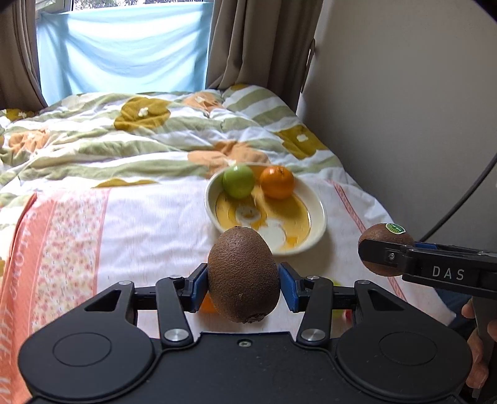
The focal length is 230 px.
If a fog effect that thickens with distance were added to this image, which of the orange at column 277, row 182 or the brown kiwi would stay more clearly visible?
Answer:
the brown kiwi
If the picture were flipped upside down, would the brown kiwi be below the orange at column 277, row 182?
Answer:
no
